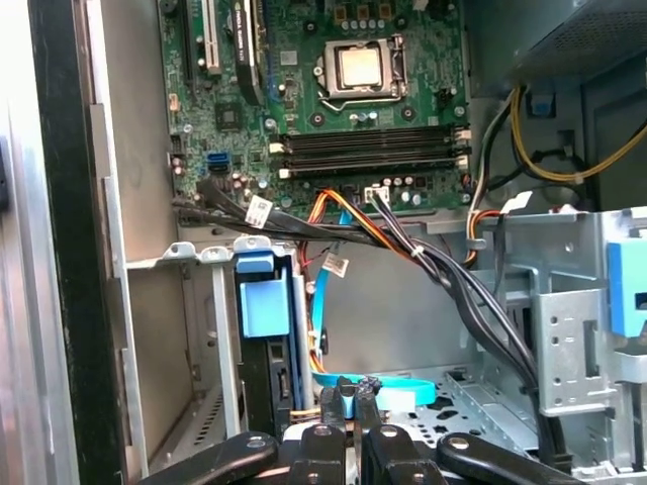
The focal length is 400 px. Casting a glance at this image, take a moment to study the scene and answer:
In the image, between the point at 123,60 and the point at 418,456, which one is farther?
the point at 123,60

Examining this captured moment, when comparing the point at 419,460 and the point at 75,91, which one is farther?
the point at 75,91

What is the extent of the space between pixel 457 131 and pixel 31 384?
415 mm

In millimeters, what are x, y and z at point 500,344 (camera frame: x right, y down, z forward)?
(103, 56, 231)

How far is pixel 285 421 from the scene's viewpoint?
0.187 meters

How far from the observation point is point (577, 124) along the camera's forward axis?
13.64 inches

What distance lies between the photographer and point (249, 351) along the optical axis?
193mm

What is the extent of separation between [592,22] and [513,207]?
0.366 feet

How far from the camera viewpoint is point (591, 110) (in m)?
0.336

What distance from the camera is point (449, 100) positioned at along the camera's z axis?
1.068ft

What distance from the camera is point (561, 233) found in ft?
0.729

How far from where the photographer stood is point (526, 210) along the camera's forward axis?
260mm

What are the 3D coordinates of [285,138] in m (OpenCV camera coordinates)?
(-0.029, -0.084, 0.310)

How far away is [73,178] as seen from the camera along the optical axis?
16.5cm

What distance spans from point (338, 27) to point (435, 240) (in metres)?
0.195

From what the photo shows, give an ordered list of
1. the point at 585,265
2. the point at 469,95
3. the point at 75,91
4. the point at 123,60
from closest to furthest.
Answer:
the point at 75,91 → the point at 585,265 → the point at 123,60 → the point at 469,95

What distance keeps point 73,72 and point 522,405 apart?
1.085 feet
